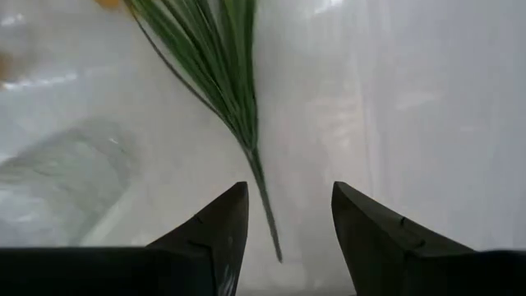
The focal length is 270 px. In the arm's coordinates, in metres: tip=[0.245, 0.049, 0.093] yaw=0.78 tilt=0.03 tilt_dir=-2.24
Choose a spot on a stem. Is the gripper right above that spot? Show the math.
Stem: at (252, 153)
Spot straight below the gripper: (284, 127)
Offset right in the image ~ -0.025 m
Offset up in the image ~ -0.019 m
Image right, in the arm's axes = (cos(yaw), sin(yaw)) = (cos(0.78), sin(0.78)) = (0.711, 0.703)
Image up, in the arm's axes = (-sin(yaw), cos(yaw)) = (-0.703, 0.711)
Move = offset right * image right + offset up * image up = -0.025 * (0.711, 0.703) + (-0.019) * (-0.703, 0.711) = (-0.004, -0.031) m
New position = tip + move = (0.245, 0.049) + (-0.004, -0.031) = (0.241, 0.018) m
Distance to move = sqrt((-0.004)**2 + (-0.031)**2) = 0.031 m
Lined up (within 0.02 m)? 0.031 >= 0.02, so no
